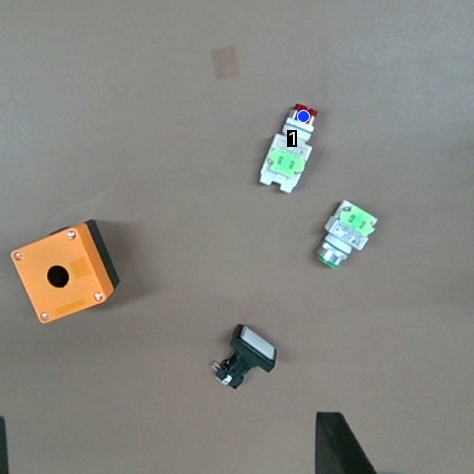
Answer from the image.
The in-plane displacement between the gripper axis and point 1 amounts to 4 inches to the right and 5 inches up.
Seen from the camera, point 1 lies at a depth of 20 inches.
